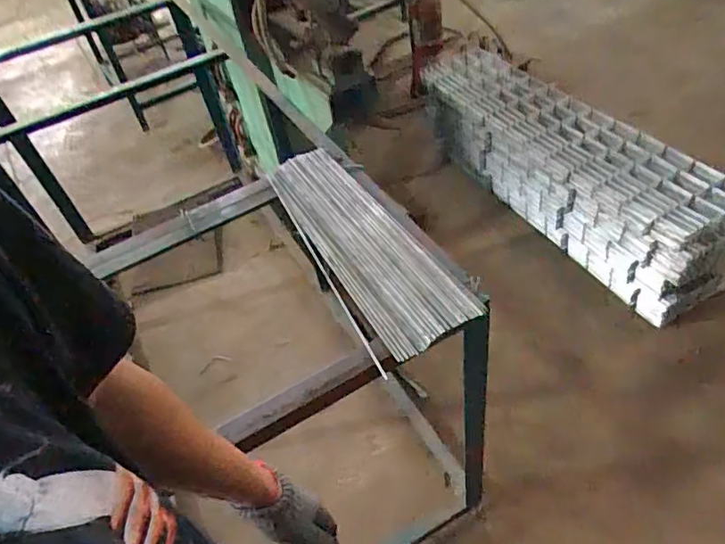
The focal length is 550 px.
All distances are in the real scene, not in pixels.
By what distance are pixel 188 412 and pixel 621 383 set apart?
4.758 feet

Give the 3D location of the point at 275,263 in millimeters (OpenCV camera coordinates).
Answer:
(-316, -31, 2008)

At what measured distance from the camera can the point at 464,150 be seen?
2.138 meters

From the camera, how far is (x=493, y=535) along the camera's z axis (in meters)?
1.371

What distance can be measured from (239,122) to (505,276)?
3.824ft

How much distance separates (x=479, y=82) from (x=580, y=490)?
147.2 cm

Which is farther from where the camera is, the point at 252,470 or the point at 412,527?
the point at 412,527

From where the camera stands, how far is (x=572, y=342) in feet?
5.698

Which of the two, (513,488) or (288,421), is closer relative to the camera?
(288,421)

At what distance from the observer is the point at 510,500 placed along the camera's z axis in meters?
1.425

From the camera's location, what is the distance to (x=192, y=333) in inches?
75.38

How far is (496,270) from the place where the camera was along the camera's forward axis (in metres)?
1.972

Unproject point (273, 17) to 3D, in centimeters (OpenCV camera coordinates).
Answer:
(-25.3, -72.2, 157.5)

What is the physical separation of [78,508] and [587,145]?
193.4cm

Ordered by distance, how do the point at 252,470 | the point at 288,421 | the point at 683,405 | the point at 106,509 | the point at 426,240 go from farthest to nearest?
the point at 683,405
the point at 426,240
the point at 288,421
the point at 252,470
the point at 106,509

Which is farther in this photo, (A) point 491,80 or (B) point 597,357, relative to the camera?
(A) point 491,80

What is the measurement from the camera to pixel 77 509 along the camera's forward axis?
0.781ft

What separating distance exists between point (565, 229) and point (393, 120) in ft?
2.839

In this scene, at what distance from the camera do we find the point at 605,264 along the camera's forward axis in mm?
1840

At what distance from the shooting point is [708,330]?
1.734 meters

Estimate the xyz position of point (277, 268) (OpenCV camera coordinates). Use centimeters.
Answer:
(-30.6, -1.1, 200.6)

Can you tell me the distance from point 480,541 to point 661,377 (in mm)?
744

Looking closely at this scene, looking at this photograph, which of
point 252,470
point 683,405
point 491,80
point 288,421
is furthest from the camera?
point 491,80
